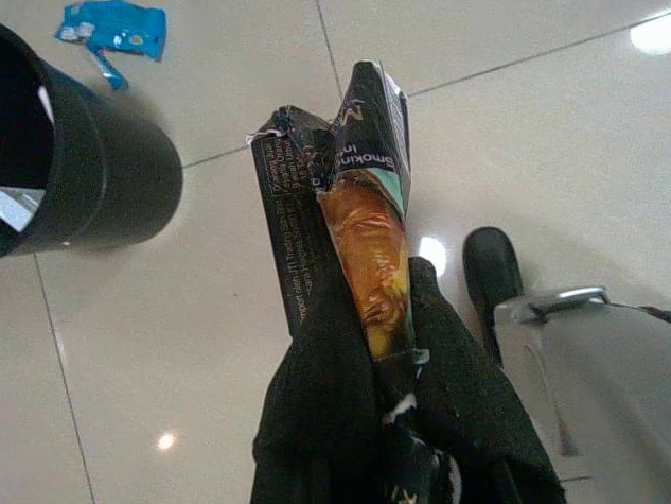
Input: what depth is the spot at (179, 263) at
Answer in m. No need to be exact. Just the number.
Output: 0.66
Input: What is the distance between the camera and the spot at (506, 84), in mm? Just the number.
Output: 568
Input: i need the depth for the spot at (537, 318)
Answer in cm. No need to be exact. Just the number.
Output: 29
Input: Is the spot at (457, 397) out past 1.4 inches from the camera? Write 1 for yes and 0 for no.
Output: 1
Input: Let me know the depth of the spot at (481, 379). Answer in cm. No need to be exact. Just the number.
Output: 6
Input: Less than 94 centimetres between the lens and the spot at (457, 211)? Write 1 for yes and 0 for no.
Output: 1
